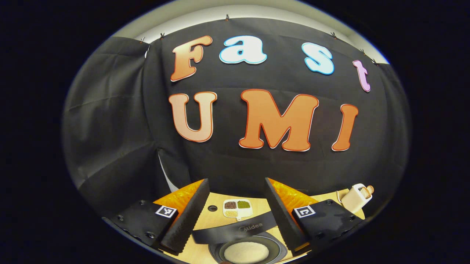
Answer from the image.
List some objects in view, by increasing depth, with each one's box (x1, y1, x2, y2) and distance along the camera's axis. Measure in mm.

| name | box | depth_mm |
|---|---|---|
| blue white letter | [219, 36, 267, 64] | 439 |
| orange letter | [170, 36, 212, 82] | 484 |
| white container | [223, 199, 253, 221] | 504 |
| orange letter | [239, 89, 319, 151] | 511 |
| orange letter | [169, 92, 217, 142] | 558 |

